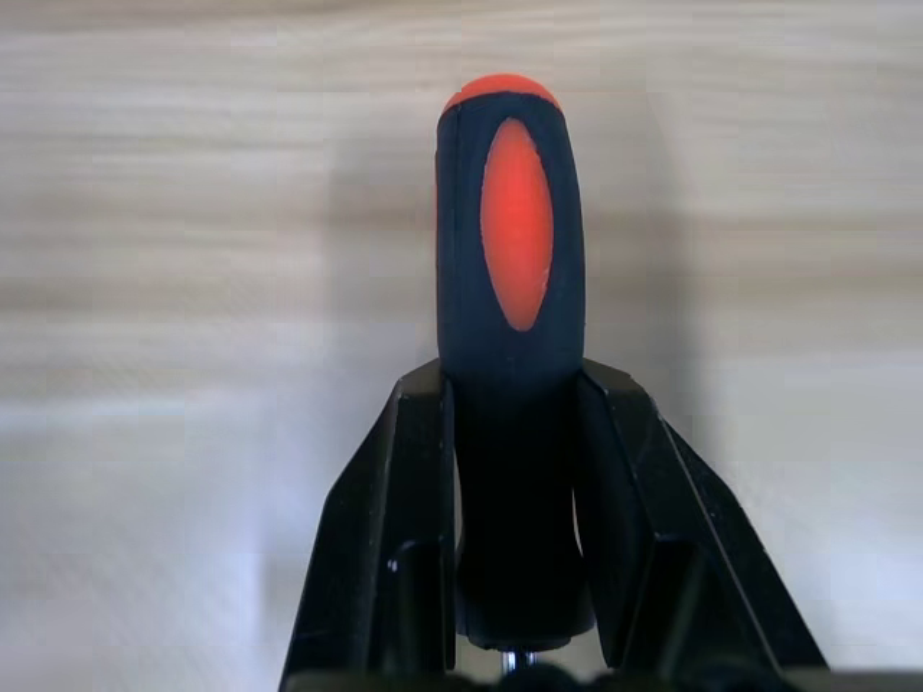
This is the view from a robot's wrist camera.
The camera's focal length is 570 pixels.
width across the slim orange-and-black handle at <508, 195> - 21 millimetres
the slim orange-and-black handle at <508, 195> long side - 87 millimetres
